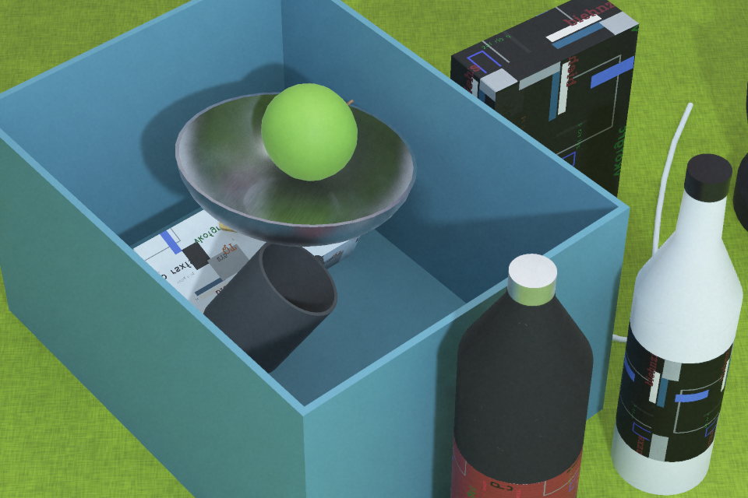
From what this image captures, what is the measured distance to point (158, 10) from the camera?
6.051 ft

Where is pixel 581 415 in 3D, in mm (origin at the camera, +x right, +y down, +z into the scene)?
(135, 109, 1204)

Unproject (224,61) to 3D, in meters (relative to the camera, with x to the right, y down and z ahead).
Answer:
(-0.125, -0.158, 1.550)

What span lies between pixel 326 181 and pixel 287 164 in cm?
4.9

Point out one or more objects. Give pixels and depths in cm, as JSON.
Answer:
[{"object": "bottle", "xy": [521, 393], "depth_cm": 116.5}]

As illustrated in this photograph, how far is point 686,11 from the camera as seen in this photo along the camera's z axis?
184.4 centimetres

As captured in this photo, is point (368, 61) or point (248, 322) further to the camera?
point (368, 61)

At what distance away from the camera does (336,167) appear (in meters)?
1.445

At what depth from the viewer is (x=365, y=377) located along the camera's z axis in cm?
120.4

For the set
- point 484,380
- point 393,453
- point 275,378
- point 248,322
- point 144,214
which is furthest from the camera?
point 144,214

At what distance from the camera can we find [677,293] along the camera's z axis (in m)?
1.274

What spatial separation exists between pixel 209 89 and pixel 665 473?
19.59 inches

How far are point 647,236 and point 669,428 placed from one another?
0.295m

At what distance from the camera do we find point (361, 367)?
1499mm

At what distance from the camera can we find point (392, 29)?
1.822 m

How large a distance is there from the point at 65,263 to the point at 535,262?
0.411m

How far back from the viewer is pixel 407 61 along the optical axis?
144.5cm

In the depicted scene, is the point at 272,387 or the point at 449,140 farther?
the point at 449,140
